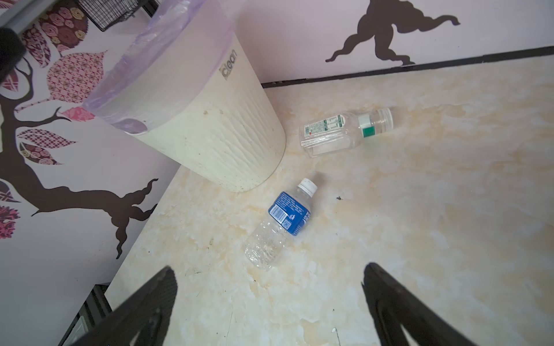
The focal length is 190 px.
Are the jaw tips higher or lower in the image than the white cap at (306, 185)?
In the image, the jaw tips appear lower than the white cap at (306, 185).
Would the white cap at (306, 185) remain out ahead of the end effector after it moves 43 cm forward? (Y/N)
N
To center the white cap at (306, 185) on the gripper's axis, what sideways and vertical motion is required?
It's 70 mm right and 98 mm down in the gripper's frame.
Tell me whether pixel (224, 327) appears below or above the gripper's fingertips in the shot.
In the shot, pixel (224, 327) is below the gripper's fingertips.
